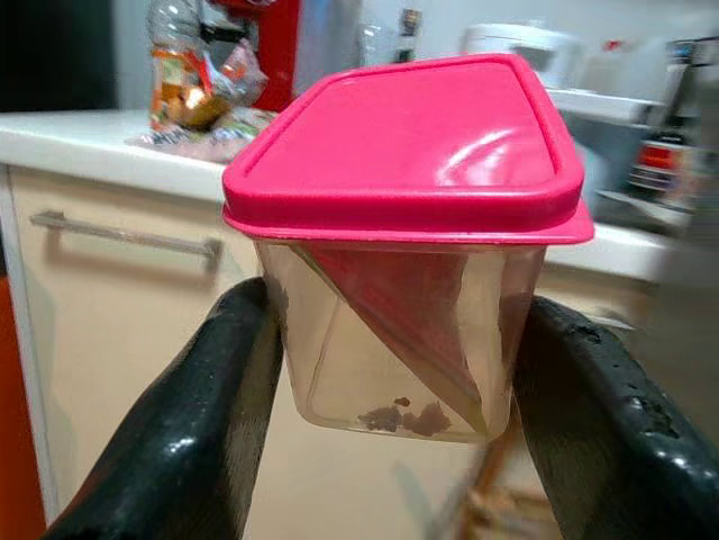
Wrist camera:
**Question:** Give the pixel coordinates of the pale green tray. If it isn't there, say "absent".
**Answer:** absent

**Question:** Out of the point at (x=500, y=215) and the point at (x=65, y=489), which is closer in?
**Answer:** Looks like the point at (x=500, y=215).

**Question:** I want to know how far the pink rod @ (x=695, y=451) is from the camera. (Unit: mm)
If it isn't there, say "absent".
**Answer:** absent

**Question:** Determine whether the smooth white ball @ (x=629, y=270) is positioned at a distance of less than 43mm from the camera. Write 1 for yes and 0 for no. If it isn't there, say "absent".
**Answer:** absent

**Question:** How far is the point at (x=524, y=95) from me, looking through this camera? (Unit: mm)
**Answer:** The point at (x=524, y=95) sits about 112mm away.

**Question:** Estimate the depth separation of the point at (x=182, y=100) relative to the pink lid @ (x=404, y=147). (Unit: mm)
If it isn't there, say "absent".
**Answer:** 430mm farther.

